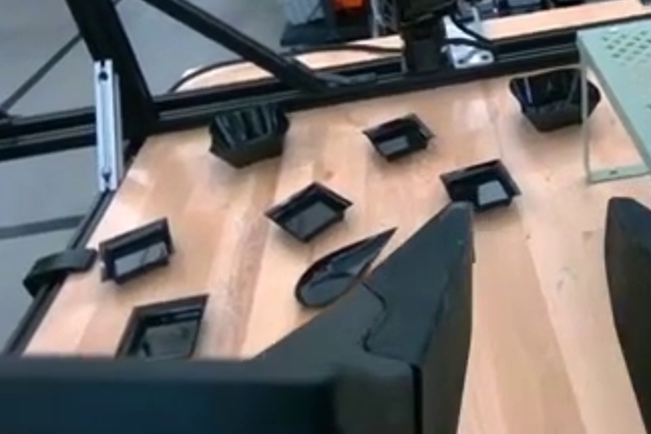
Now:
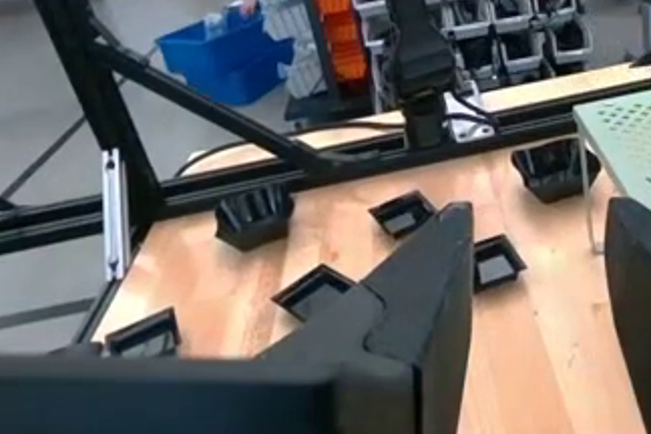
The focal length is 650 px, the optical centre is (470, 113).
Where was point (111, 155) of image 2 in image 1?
[104, 66]
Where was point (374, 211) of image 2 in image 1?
[369, 133]
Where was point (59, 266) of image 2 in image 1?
[55, 181]
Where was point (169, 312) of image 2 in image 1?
[163, 222]
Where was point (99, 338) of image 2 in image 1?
[93, 245]
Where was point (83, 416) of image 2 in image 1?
on the gripper
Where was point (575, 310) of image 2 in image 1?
[567, 235]
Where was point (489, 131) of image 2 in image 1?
[488, 58]
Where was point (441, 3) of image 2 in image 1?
out of view
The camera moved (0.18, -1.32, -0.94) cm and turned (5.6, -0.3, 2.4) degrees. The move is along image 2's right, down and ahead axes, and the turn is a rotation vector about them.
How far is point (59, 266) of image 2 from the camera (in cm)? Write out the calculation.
Same point in image 1: (55, 181)
Lens distortion: small
Without the rotation = (55, 181) rotated by (-5.6, 0.3, -2.4) degrees = (58, 263)
Parallax in y = 263 − 266 = -3 px, too small to triangulate
Depth by eye ≈ 229.3 cm
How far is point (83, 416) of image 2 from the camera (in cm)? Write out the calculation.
Same point in image 1: it moves with the camera, so can't triangulate
Depth by eye ≈ 3.6 cm
